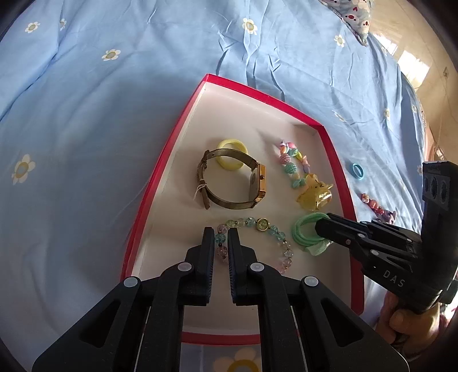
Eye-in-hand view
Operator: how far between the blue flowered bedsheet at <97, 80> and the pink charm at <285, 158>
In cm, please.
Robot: 33.4
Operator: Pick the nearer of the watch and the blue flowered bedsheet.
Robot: watch
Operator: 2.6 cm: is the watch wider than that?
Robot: yes
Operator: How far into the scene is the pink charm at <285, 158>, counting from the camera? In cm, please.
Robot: 19.5
